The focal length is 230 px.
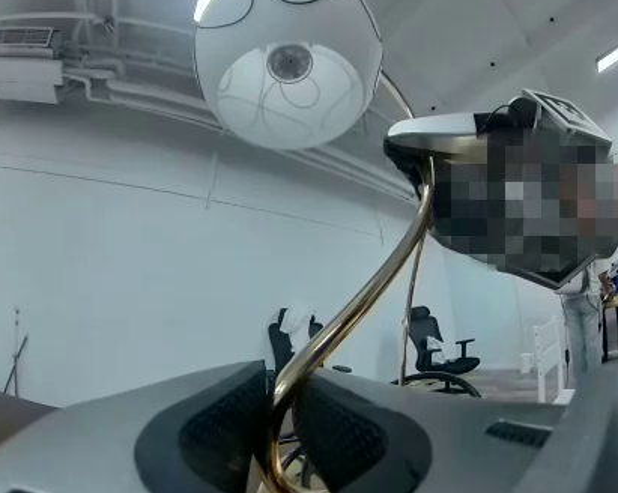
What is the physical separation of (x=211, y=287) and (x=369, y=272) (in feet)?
6.446

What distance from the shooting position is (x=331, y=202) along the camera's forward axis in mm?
2947

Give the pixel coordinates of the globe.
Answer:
(286, 56)

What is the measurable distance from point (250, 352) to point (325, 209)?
1863 mm

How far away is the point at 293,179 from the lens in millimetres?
2713

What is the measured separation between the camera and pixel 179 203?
1860 mm

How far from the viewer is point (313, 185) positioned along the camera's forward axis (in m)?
2.857

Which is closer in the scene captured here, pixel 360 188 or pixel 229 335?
pixel 229 335

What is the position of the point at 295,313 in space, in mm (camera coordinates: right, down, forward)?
(-119, 619, 2046)

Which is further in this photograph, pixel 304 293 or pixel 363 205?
pixel 363 205

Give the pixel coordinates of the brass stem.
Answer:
[328, 341]

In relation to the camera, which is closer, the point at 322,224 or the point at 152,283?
the point at 152,283

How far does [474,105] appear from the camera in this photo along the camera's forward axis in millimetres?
2492

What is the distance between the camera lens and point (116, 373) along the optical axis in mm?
1220

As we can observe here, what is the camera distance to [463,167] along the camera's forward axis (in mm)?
155

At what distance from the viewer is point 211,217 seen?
6.556 ft

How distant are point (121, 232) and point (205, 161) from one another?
109.8 centimetres

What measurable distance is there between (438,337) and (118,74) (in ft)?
14.038

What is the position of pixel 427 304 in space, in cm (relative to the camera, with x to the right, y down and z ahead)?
(178.1, 86.0, 320.7)
